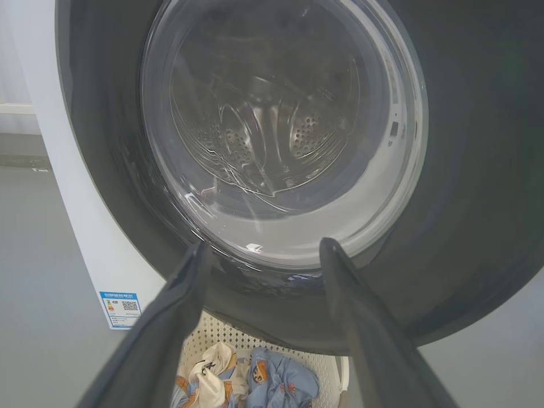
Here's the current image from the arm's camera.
est. distance the washer at pixel <115, 254> to the steel drum at pixel <262, 125> (m): 0.31
the washer at pixel <115, 254> depth value (m): 0.45
more distant: the steel drum at pixel <262, 125> or the point at <50, 260>: point at <50, 260>
the point at <10, 328> to the point at <50, 260> straight line (m): 0.20
the point at <49, 39> compared to the point at <73, 247>, nearer: point at <49, 39>
the point at <373, 141> distance from viewpoint (m): 0.40
